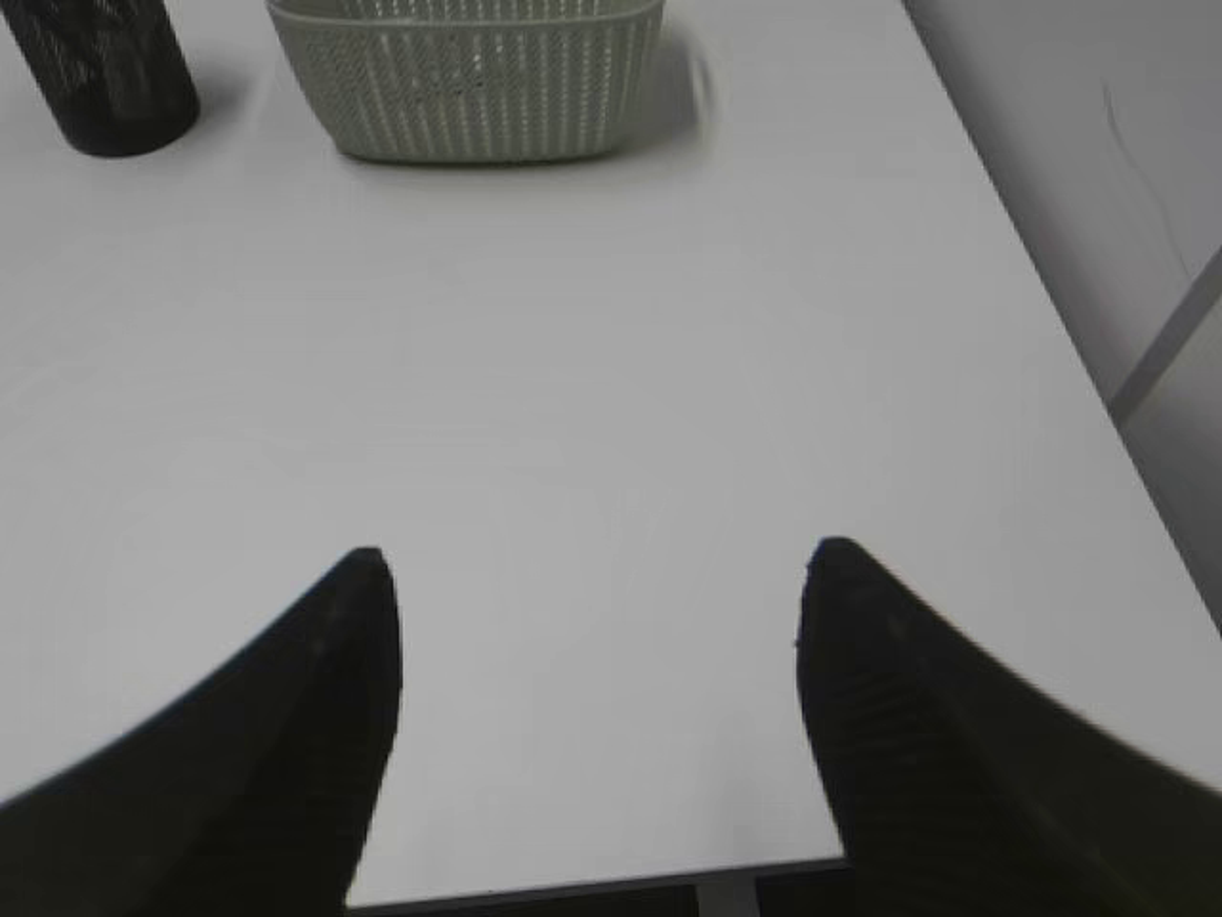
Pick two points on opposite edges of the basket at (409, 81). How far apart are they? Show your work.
True size ≈ 16.8 cm
Edges: (298, 81), (642, 81)
Apparent size = 642 − 298 = 344 px
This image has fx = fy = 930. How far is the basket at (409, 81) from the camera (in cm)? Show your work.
Distance = focal length × true size / apparent size = 930 × 16.8 / 344 = 45.4 cm
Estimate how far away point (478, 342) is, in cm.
42.6
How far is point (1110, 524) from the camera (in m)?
0.368
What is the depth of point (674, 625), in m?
0.343
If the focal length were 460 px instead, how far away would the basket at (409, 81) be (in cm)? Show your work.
Distance = focal length × true size / apparent size = 460 × 16.8 / 344 = 22.5 cm
